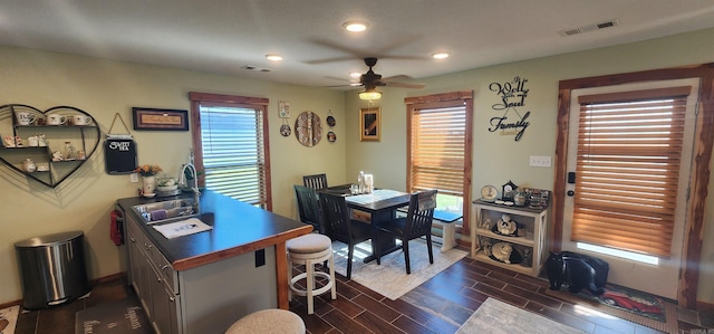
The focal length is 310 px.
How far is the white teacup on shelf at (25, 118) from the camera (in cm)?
275.0
